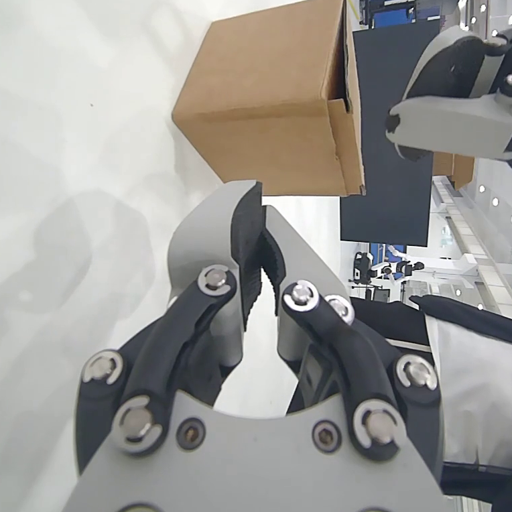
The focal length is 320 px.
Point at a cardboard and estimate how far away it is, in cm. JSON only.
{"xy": [267, 104], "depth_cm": 15.0}
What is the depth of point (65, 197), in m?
0.118
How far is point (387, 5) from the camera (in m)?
6.111
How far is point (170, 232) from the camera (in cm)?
17.5
